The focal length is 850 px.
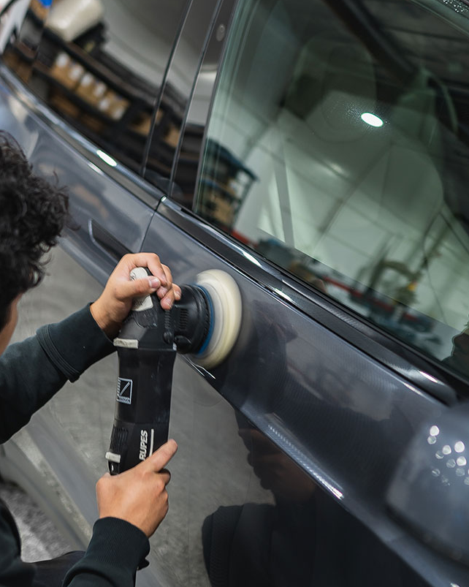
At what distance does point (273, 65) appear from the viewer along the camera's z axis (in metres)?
1.31

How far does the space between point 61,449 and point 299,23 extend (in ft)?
3.19

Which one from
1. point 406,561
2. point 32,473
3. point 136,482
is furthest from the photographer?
point 32,473

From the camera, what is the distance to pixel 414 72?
1127 mm

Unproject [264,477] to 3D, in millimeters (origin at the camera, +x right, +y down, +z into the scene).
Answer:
(38, 231, 1075)

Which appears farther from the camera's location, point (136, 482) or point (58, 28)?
point (58, 28)

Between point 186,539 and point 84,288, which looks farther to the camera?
point 84,288

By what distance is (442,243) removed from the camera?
1.05 meters

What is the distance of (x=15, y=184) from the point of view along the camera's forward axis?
2.96ft

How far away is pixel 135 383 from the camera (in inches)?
44.1

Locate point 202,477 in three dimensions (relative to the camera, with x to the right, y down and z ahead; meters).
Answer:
(-0.05, 0.26, 1.23)

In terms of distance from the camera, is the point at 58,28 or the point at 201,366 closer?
the point at 201,366

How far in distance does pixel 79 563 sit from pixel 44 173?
97cm

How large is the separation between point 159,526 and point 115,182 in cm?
60

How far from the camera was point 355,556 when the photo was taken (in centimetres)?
94

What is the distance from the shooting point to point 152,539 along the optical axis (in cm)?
141

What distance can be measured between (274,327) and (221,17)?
58cm

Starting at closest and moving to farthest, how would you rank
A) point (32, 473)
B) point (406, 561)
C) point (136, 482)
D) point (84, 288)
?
point (406, 561) → point (136, 482) → point (84, 288) → point (32, 473)

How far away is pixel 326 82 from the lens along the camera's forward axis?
1230mm

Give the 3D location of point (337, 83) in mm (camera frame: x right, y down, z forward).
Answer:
(146, -299, 1212)

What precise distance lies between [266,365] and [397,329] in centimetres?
18

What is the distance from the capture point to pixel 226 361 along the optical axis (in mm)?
1168
